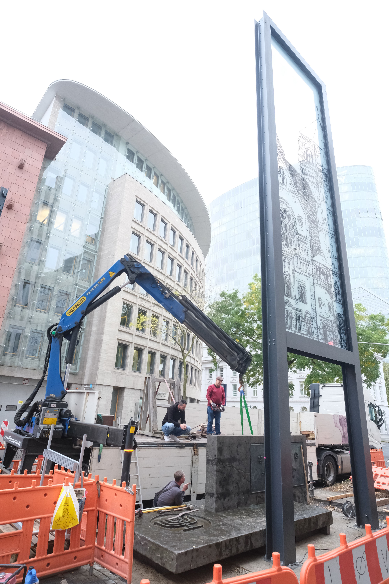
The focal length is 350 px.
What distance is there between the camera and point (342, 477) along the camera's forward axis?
48.9 feet

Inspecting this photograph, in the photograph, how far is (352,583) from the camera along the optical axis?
3.31 metres

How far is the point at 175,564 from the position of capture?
417 centimetres

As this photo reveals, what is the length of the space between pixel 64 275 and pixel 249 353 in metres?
20.8

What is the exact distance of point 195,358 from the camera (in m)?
39.3

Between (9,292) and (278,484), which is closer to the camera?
(278,484)

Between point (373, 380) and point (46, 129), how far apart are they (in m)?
28.2

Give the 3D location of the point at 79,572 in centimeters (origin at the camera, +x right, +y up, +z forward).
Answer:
(-142, -346, 436)

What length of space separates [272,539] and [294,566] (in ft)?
1.31

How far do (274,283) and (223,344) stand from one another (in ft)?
8.47

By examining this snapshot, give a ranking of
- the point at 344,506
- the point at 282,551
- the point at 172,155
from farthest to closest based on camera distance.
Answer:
the point at 172,155, the point at 344,506, the point at 282,551

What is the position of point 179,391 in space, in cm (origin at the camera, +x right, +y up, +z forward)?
(-60, -393, 1398)

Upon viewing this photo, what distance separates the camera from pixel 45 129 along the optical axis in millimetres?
23484

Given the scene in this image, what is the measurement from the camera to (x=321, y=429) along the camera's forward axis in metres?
13.2

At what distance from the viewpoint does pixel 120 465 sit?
22.8ft

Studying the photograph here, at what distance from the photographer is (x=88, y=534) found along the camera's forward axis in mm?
4598

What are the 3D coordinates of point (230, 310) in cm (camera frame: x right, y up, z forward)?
(263, -132, 2577)

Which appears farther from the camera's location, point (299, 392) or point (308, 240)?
point (299, 392)

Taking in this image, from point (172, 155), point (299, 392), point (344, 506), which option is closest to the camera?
point (344, 506)

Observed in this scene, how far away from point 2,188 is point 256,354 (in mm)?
20028

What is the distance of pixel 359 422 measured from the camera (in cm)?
690

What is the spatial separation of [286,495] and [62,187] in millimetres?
26364

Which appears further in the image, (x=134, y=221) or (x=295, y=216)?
(x=134, y=221)
